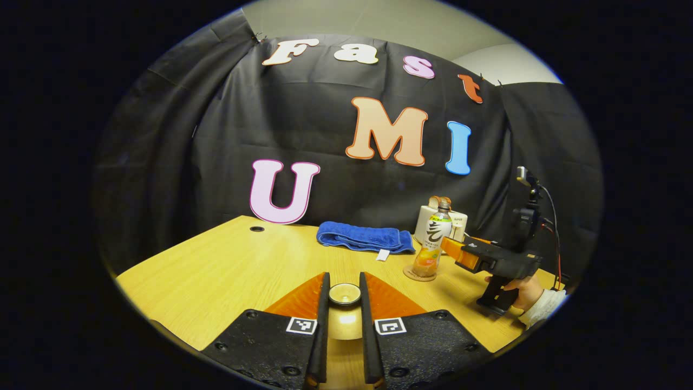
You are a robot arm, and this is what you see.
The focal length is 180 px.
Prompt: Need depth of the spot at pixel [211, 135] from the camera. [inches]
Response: It's 23.9 in away.

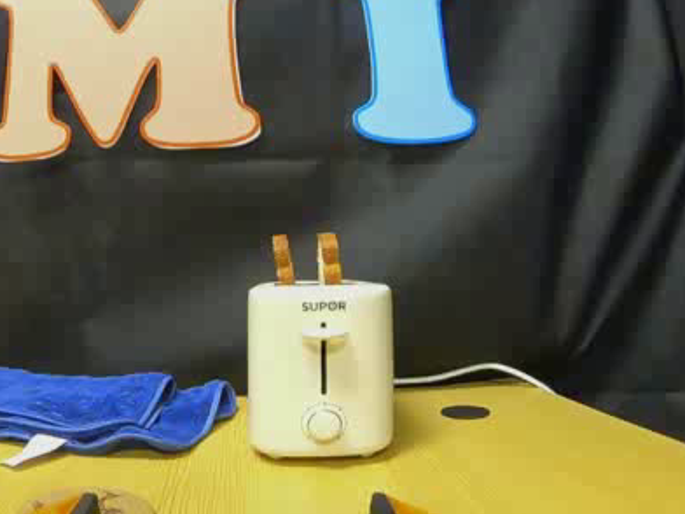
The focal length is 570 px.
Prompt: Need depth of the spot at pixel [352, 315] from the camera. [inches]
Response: It's 20.0 in away.

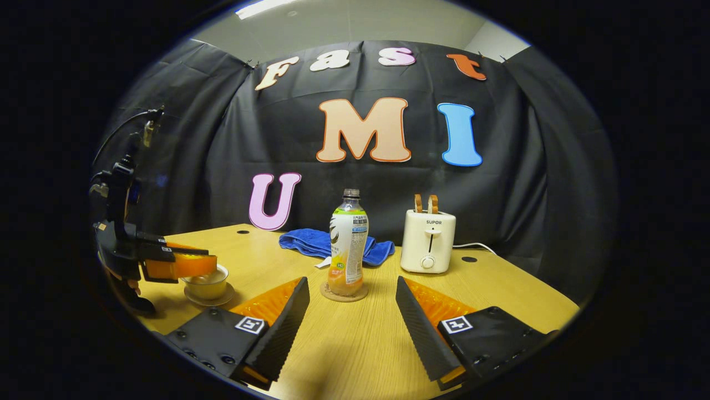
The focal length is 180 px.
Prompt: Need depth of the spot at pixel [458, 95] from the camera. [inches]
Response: It's 24.2 in away.

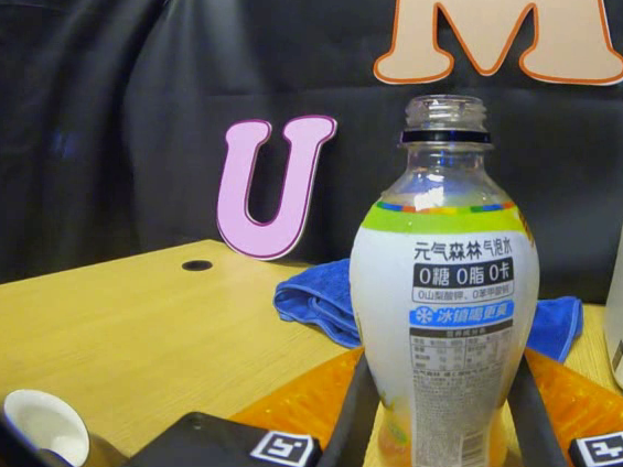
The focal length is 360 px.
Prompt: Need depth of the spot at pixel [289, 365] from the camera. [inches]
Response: It's 14.0 in away.

